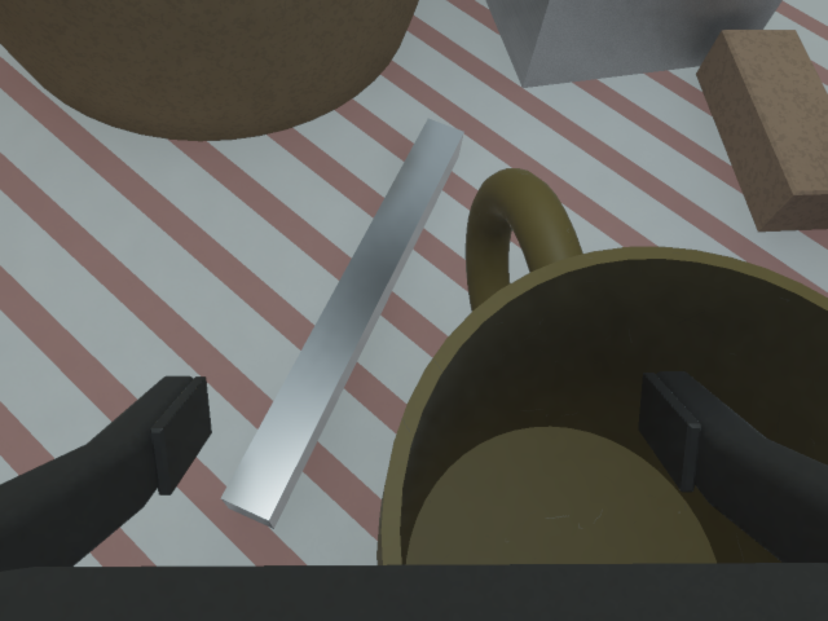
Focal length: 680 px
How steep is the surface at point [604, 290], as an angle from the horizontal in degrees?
89

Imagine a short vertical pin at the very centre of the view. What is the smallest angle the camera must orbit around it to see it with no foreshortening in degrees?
62

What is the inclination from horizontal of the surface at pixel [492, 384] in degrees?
85

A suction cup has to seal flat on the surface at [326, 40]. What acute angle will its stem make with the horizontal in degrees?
6

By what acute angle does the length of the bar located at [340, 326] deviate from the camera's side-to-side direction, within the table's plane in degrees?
68

